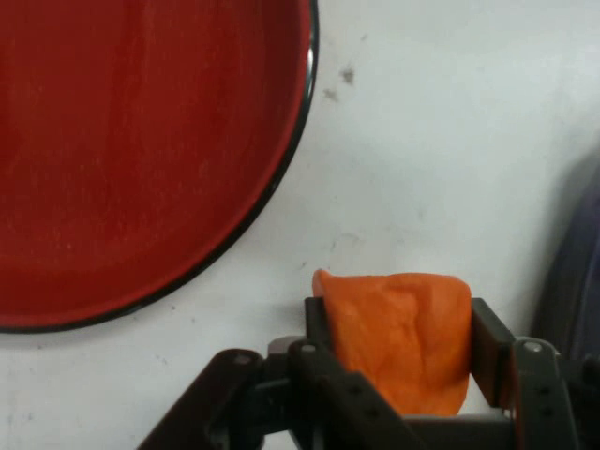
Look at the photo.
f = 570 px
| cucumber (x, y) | Not in view |
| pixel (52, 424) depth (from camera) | 266 millimetres |
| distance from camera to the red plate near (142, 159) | 264 millimetres |
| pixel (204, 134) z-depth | 264 millimetres |
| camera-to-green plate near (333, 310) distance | Not visible |
